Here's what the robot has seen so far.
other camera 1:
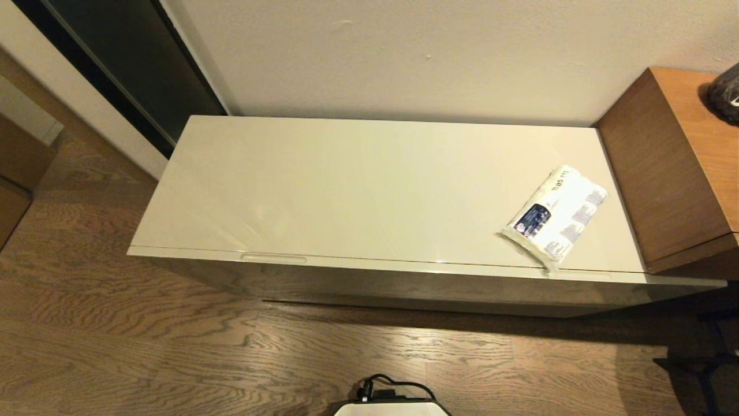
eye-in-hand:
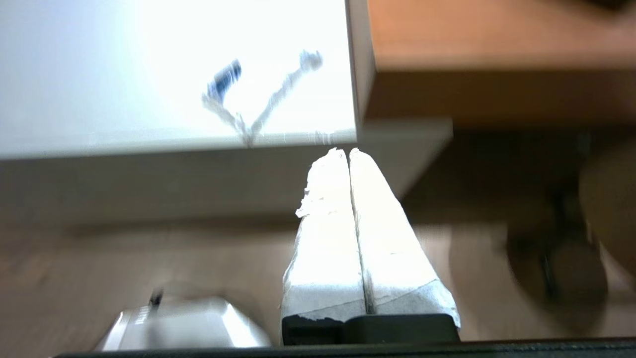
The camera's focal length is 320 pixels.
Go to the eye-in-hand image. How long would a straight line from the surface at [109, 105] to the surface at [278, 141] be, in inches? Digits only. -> 11.0
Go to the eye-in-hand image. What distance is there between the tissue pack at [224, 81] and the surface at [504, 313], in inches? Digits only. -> 43.5
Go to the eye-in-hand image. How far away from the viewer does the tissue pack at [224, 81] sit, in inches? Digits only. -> 20.9
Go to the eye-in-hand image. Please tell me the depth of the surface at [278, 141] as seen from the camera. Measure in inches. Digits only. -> 20.2
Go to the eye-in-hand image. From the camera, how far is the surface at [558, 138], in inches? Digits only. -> 48.9
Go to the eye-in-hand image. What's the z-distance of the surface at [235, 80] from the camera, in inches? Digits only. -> 21.0
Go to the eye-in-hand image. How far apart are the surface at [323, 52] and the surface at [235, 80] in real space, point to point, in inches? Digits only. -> 6.3
